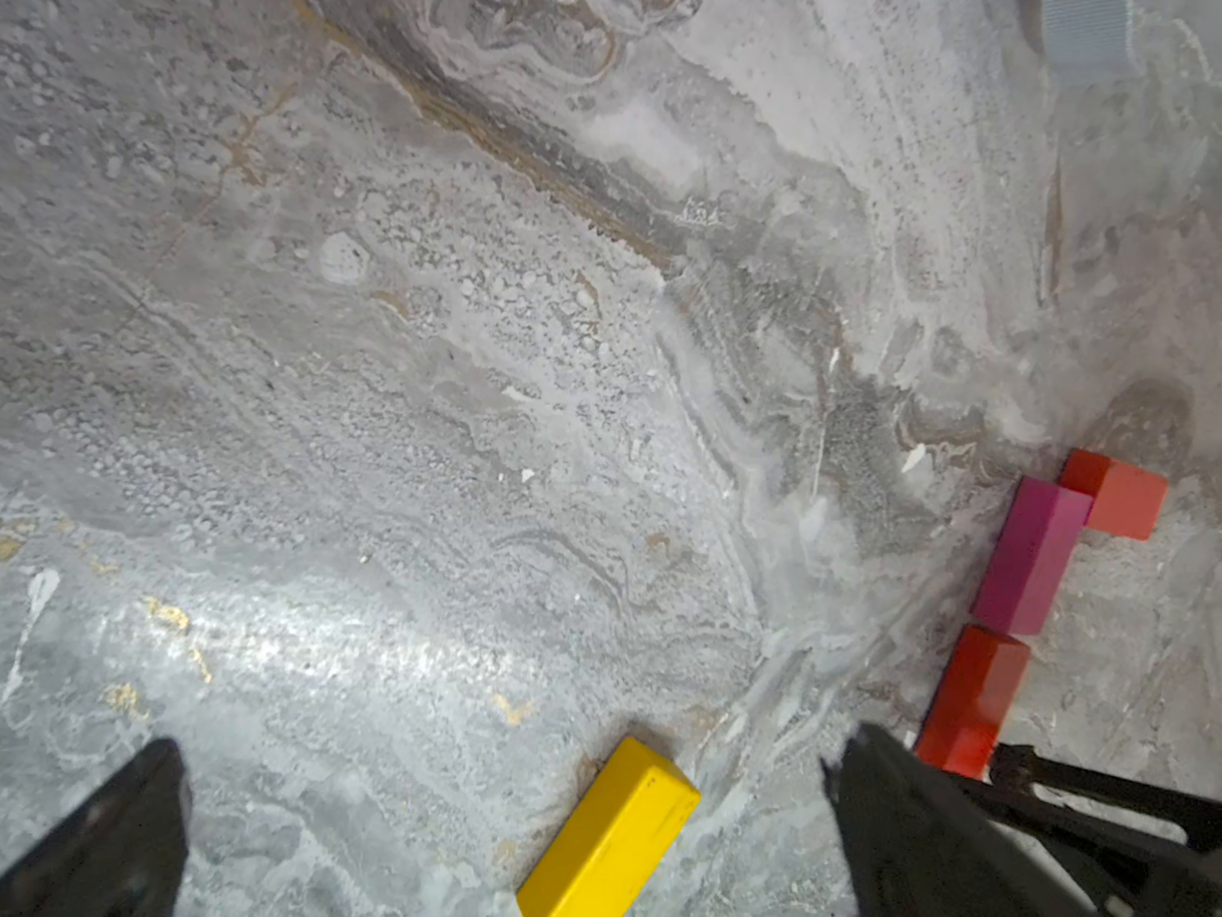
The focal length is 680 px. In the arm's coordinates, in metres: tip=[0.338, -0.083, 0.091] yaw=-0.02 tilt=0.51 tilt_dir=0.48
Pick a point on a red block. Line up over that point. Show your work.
Red block: pixel (983, 677)
Spot straight below the gripper: (376, 530)
Offset right in the image ≈ 0.245 m
Offset up in the image ≈ -0.107 m
Image right, in the arm's axes = (cos(yaw), sin(yaw)) = (cos(-0.02), sin(-0.02)) = (1.000, -0.020)
Image up, in the arm's axes = (-sin(yaw), cos(yaw)) = (0.020, 1.000)
Move = offset right × image right + offset up × image up = 0.245 × (1.000, -0.020) + (-0.107) × (0.020, 1.000) = (0.243, -0.112) m
Target = tip + move = (0.338, -0.083) + (0.243, -0.112) = (0.581, -0.195) m
Distance to move = √(0.243² + (-0.112)²) = 0.268 m
Lined up before the move (within 0.02 m)? 0.268 ≥ 0.02, so no
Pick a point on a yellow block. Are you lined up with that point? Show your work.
Yellow block: pixel (608, 849)
Spot straight below the gripper: (376, 530)
Offset right in the image ≈ 0.063 m
Offset up in the image ≈ -0.106 m
Image right, in the arm's axes = (cos(yaw), sin(yaw)) = (cos(-0.02), sin(-0.02)) = (1.000, -0.020)
Image up, in the arm's axes = (-sin(yaw), cos(yaw)) = (0.020, 1.000)
Move = offset right × image right + offset up × image up = 0.063 × (1.000, -0.020) + (-0.106) × (0.020, 1.000) = (0.061, -0.107) m
Target = tip + move = (0.338, -0.083) + (0.061, -0.107) = (0.399, -0.190) m
Distance to move = √(0.061² + (-0.107)²) = 0.123 m
Lined up (within 0.02 m)? 0.123 ≥ 0.02, so no
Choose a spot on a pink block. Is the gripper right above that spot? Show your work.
Pink block: pixel (1049, 510)
Spot straight below the gripper: (376, 530)
Offset right in the image ≈ 0.267 m
Offset up in the image ≈ -0.041 m, ignoring height (the point only appears above the landing spot because of the viewpoint)
Image right, in the arm's axes = (cos(yaw), sin(yaw)) = (cos(-0.02), sin(-0.02)) = (1.000, -0.020)
Image up, in the arm's axes = (-sin(yaw), cos(yaw)) = (0.020, 1.000)
Move = offset right × image right + offset up × image up = 0.267 × (1.000, -0.020) + (-0.041) × (0.020, 1.000) = (0.266, -0.046) m
Target = tip + move = (0.338, -0.083) + (0.266, -0.046) = (0.604, -0.129) m
Distance to move = √(0.266² + (-0.046)²) = 0.270 m
Lined up (within 0.02 m)? 0.270 ≥ 0.02, so no
